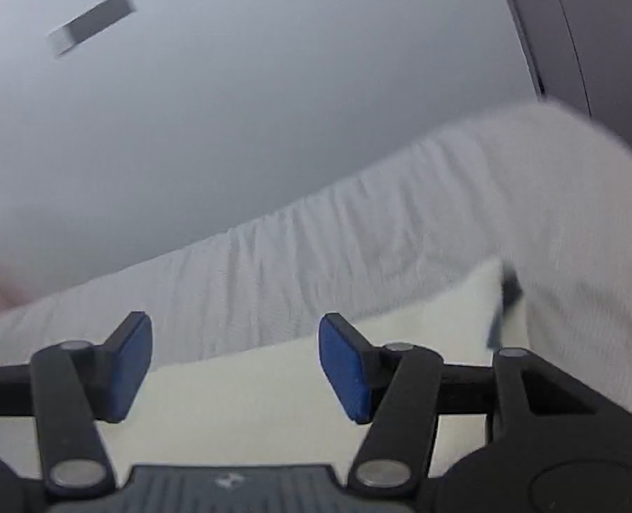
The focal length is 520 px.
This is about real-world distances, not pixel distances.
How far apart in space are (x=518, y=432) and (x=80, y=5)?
6.170ft

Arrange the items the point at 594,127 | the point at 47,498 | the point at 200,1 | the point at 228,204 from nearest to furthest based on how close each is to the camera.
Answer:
the point at 47,498 → the point at 594,127 → the point at 200,1 → the point at 228,204

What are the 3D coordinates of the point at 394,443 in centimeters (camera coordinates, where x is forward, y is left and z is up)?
(6.9, -1.2, -2.6)

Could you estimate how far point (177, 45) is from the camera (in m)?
1.593

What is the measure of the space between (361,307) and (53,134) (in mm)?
1630

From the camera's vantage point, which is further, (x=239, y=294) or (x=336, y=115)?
(x=336, y=115)

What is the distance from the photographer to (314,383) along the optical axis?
1.302 ft

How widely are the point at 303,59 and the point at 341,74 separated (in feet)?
0.455

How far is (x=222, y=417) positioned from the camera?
40.4 cm

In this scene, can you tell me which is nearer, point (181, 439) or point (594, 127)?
point (181, 439)

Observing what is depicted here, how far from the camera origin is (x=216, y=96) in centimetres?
168.1

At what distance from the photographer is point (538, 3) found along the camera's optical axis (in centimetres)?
130.4

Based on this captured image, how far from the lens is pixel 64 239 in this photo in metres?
1.921

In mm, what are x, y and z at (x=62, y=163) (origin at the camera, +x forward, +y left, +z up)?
(1775, 960, 346)

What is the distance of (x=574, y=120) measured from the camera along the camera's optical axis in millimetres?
653

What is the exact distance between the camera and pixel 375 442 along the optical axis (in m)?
0.069

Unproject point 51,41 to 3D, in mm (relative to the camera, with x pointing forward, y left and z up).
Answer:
(1554, 929, 763)

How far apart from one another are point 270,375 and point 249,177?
145.5cm

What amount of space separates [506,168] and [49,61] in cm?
164.0

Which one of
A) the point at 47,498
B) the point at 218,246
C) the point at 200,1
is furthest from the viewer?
the point at 200,1

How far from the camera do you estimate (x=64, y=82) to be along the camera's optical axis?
163.0 centimetres

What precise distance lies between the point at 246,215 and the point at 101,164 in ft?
1.890

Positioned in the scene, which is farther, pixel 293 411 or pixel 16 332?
pixel 16 332
